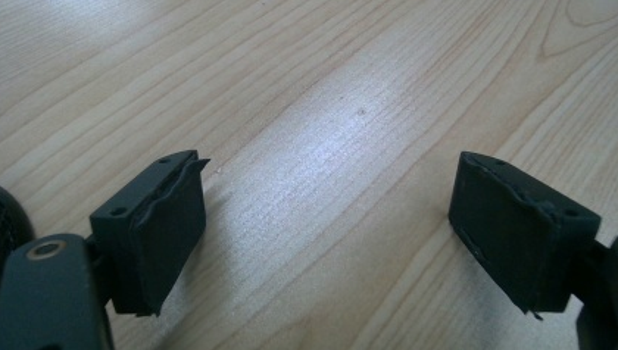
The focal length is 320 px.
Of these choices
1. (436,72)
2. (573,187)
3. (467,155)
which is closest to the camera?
(467,155)

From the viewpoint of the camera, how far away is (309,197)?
0.350ft

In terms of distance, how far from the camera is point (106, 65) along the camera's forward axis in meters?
0.13

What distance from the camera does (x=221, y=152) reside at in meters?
0.11

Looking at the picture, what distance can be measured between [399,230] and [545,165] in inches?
2.37

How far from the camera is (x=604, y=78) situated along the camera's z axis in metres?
0.13

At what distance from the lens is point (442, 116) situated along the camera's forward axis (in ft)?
0.40

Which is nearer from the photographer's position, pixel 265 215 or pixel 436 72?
pixel 265 215

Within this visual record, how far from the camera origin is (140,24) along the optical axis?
0.458 ft

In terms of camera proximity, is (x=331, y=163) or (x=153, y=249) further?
(x=331, y=163)

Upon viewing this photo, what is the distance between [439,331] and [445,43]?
0.12 metres

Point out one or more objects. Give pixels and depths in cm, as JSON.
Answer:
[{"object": "cup", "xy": [6, 219], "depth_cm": 9.3}]

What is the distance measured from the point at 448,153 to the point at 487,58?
5.3cm

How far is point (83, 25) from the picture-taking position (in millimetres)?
138

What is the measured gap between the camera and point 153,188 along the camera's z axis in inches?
2.67

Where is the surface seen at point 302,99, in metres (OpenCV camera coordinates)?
(-0.003, -0.029, 0.124)

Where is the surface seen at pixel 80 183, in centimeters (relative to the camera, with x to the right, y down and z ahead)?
(-7.8, 0.3, 10.7)
